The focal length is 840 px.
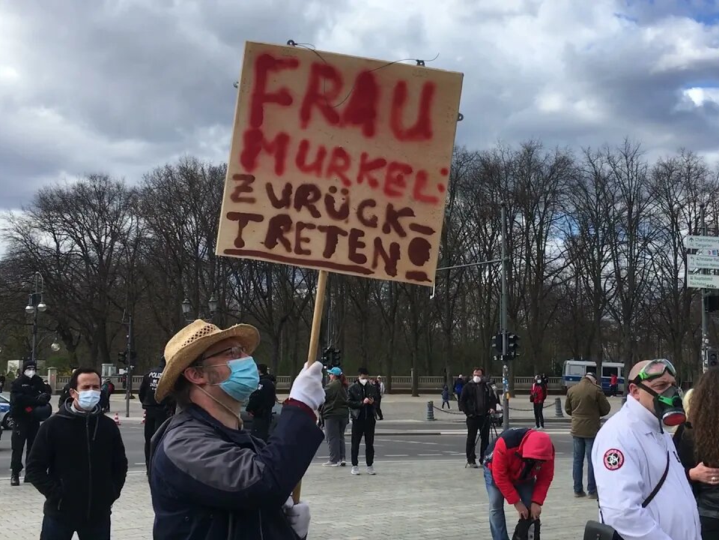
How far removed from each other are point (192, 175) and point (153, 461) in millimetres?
54189

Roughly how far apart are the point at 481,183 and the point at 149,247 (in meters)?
22.9

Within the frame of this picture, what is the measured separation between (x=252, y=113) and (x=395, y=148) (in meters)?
0.66

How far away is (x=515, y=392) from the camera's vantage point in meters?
58.5

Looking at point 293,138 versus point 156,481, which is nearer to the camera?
point 156,481

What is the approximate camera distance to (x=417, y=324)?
57.3 m

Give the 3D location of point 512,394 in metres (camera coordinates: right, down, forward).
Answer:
(9.22, 7.51, 50.48)

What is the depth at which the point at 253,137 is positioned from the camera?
3750 mm

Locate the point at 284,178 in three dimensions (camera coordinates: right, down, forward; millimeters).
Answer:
(-329, -403, 3751)

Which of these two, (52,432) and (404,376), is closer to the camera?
(52,432)

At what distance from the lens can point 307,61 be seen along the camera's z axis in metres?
3.86

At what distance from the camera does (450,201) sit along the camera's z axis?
5646cm

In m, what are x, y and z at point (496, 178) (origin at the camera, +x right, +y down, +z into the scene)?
(9.29, -6.19, 57.05)

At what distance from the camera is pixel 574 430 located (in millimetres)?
12119

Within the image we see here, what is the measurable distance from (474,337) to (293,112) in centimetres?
6108

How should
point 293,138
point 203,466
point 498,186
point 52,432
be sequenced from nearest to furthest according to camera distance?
point 203,466
point 293,138
point 52,432
point 498,186

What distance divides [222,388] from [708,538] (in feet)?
10.3

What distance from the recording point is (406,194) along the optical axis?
3832 mm

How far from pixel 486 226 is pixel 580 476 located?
45.8m

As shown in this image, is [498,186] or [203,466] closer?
[203,466]

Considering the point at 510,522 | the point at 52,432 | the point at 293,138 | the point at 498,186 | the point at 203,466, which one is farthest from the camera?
the point at 498,186

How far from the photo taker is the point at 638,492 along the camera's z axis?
3.62 m

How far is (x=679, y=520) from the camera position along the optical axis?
3661 millimetres
